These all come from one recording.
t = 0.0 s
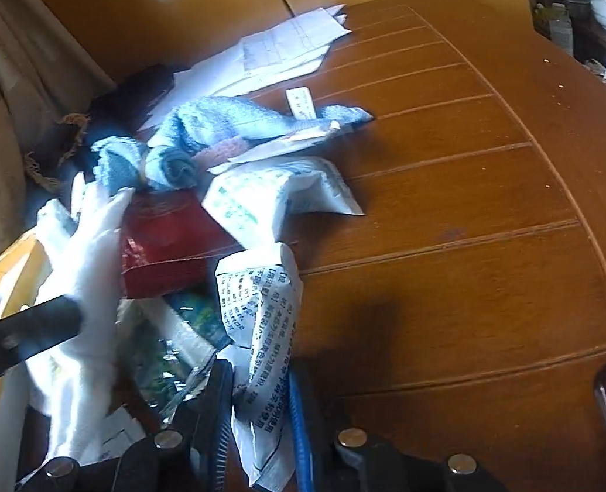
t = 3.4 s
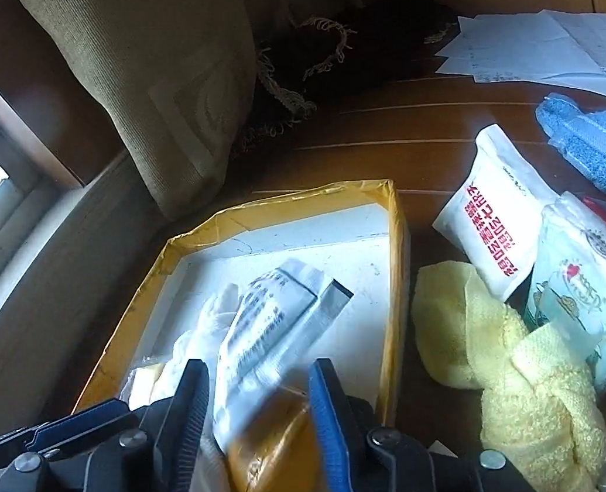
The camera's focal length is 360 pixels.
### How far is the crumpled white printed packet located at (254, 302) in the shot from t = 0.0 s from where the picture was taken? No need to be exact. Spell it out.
four inches

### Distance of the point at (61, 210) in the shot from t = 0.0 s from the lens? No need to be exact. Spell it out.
eight inches

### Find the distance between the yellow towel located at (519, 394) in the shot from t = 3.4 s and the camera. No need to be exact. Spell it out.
four inches

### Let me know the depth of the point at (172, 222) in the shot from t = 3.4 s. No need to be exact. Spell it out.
fifteen inches

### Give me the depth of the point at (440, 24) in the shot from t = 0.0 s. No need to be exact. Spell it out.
fourteen inches

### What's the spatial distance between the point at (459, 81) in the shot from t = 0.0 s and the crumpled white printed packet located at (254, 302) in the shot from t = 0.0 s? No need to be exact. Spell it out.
ten inches

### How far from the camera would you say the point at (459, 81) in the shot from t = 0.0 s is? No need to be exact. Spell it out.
ten inches

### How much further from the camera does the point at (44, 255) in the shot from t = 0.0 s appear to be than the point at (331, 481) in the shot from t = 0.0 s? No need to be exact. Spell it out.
eight inches

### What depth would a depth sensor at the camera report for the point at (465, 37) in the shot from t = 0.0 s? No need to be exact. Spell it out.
twelve inches

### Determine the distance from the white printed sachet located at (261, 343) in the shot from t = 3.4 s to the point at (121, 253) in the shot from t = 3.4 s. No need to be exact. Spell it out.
ten inches

